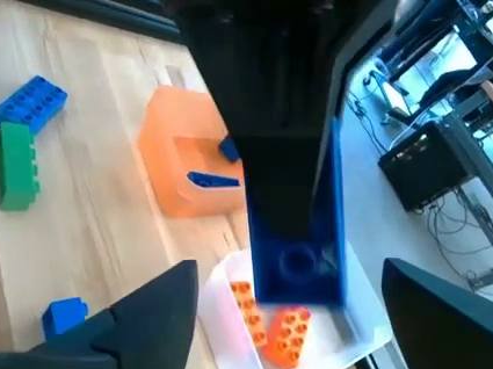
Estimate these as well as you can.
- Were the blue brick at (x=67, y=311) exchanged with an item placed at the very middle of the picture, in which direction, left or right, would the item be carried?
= left
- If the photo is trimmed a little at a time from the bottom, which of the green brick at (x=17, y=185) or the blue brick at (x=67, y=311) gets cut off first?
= the blue brick
